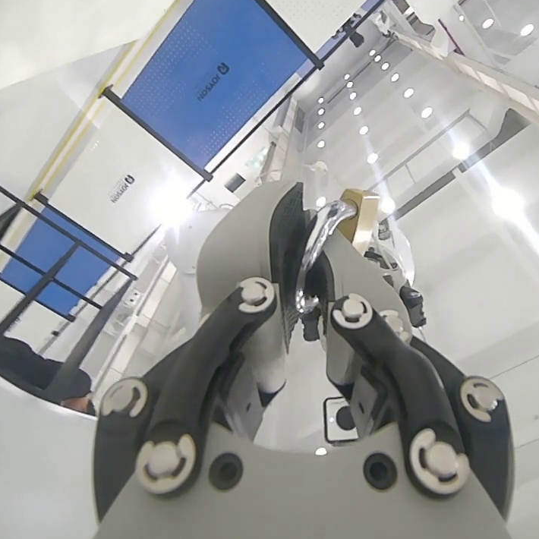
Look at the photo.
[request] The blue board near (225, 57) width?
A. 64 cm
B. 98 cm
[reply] B
